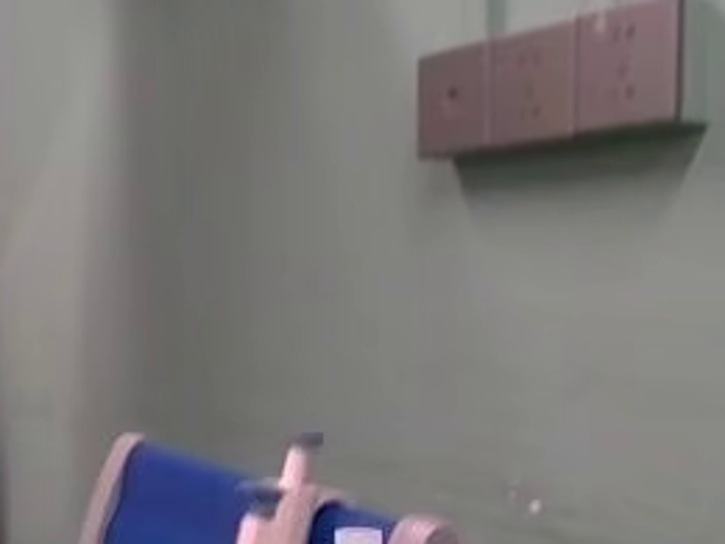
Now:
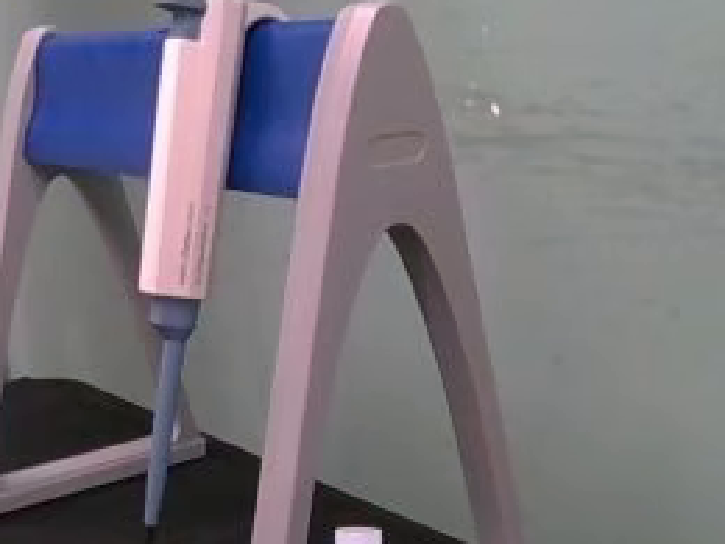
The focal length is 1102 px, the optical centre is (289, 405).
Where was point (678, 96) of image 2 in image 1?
[706, 528]
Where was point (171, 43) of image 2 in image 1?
[249, 520]
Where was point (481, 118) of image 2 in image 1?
[520, 512]
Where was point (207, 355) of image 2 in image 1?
out of view
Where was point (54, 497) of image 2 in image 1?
out of view
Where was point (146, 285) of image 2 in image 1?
out of view
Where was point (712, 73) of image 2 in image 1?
out of view
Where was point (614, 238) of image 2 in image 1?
out of view
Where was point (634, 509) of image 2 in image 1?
out of view
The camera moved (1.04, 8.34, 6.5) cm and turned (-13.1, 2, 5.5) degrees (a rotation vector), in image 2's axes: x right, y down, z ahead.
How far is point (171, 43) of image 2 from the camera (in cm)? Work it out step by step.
Same point in image 1: (249, 520)
Lens distortion: small
Corrected for the turn = (249, 520) rotated by (13.1, -2, -5.5) degrees = (209, 272)
Shift in y = 272 − 43 = 229 px
Pixels from centre = 272 − 405 = -133 px
Depth = (focal length × move down − pixels from centre × move ahead) / shift = (1102 × 8.34 − (-133) × 6.5) / 229 = (9190.68 − (-864.5)) / 229 = 10055.18 / 229 = 43.9 cm
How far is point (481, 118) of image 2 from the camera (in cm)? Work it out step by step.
Same point in image 1: (520, 512)
Lens distortion: small
Corrected for the turn = (520, 512) rotated by (13.1, -2, -5.5) degrees = (478, 238)
Shift in y = 238 − 118 = 120 px
Pixels from centre = 238 − 405 = -167 px
Depth = (focal length × move down − pixels from centre × move ahead) / shift = (1102 × 8.34 − (-167) × 6.5) / 120 = (9190.68 − (-1085.5)) / 120 = 10276.18 / 120 = 85.6 cm
